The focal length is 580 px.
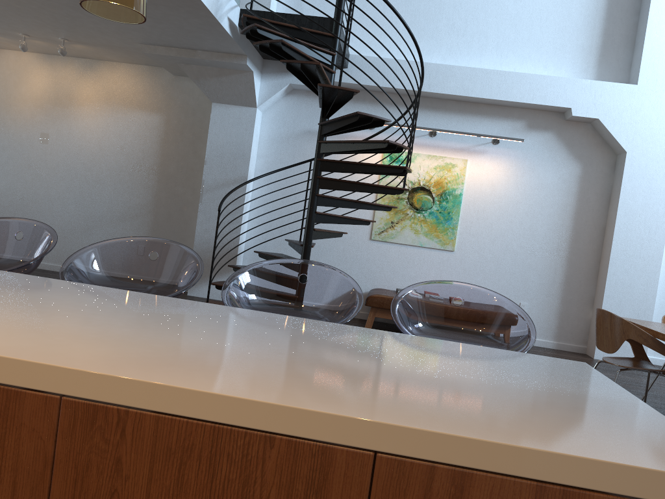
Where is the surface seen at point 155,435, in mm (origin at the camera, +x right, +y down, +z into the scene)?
(-308, 322, 1001)

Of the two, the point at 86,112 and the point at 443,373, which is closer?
the point at 443,373

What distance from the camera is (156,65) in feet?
25.7

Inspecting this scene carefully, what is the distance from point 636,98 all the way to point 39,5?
6.78m

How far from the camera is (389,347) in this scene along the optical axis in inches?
62.8

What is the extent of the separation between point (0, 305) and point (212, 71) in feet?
20.3

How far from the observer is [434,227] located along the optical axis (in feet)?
24.6

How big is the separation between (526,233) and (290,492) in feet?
22.8

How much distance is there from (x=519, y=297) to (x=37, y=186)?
677cm

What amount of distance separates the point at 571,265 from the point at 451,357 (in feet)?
21.0

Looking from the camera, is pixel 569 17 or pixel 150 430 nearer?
pixel 150 430

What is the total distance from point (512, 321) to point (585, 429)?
1.14m

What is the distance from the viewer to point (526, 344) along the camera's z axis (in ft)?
6.57

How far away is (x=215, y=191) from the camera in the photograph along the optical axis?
7.52 meters

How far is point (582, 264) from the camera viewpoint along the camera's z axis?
7.33 m

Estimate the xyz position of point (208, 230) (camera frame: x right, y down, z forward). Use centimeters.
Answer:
(-162, -25, 755)

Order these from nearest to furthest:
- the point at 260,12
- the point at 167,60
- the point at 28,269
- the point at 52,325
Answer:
1. the point at 52,325
2. the point at 28,269
3. the point at 260,12
4. the point at 167,60

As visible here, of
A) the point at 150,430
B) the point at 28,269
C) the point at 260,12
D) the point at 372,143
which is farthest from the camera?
the point at 260,12

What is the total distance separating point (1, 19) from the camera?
6.63 meters

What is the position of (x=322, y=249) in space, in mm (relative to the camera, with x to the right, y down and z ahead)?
(-134, -4, 7690)

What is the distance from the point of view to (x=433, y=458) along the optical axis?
947 millimetres

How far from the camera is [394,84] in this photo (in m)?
7.23

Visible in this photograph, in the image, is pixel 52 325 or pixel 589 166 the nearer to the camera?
pixel 52 325
